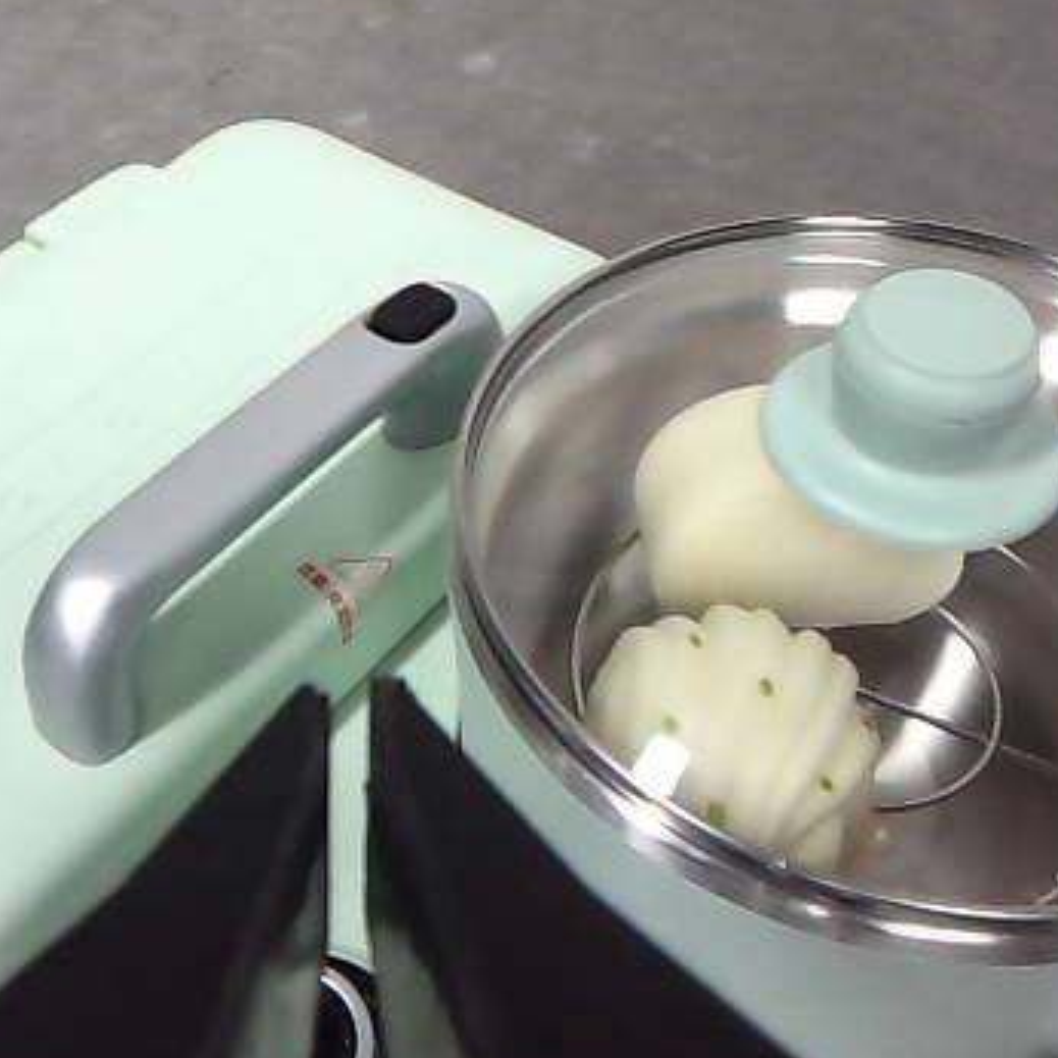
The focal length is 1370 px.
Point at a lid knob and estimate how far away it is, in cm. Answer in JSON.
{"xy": [912, 426], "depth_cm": 21.4}
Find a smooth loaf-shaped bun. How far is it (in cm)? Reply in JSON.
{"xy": [729, 533], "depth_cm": 28.0}
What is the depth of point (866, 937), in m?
0.198
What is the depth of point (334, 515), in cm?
32.0
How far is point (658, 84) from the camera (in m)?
0.602
